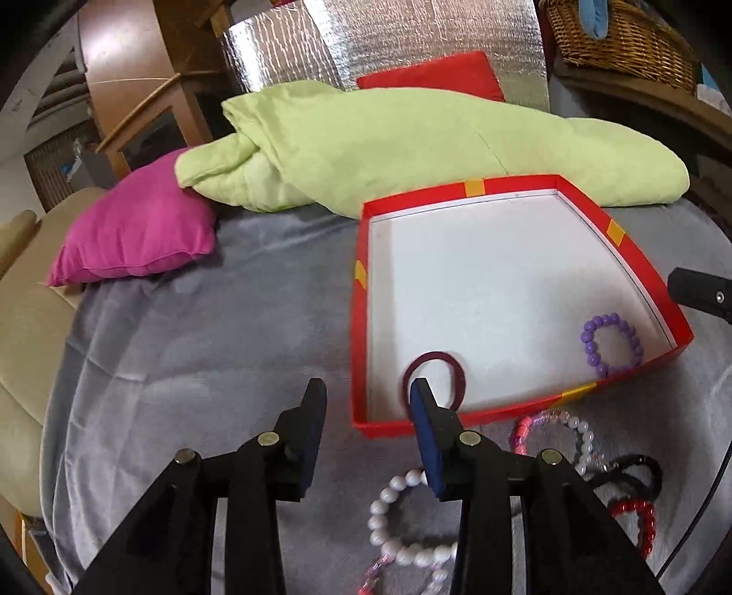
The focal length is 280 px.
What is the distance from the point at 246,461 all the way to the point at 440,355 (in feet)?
0.495

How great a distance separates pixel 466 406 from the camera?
0.166 metres

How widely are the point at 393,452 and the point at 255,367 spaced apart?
14.2 cm

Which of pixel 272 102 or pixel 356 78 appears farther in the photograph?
pixel 356 78

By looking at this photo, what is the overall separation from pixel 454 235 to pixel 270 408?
242 mm

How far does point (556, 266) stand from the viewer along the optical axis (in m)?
0.210

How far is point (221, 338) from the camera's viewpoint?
0.274m

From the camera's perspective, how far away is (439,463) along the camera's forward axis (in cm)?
7.2

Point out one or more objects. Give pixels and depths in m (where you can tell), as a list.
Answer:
- rolled light-green quilt (412, 142): 0.279 m
- magenta pillow (137, 234): 0.332 m
- maroon hair tie (435, 375)
- grey bedspread (192, 330): 0.303 m
- red bead bracelet (638, 527)
- black hair tie (636, 474)

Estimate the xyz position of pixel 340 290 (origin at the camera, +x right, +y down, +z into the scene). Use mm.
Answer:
(-25, -23, 275)

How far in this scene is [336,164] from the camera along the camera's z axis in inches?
11.57

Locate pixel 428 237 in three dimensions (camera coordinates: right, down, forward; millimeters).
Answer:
(67, -82, 288)

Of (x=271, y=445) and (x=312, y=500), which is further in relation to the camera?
(x=312, y=500)

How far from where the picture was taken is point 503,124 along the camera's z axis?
0.851ft

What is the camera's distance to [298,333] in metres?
0.249

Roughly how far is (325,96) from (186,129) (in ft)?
1.774

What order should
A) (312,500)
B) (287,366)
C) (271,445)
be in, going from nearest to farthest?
(271,445), (312,500), (287,366)

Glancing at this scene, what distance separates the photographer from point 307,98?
33.4cm
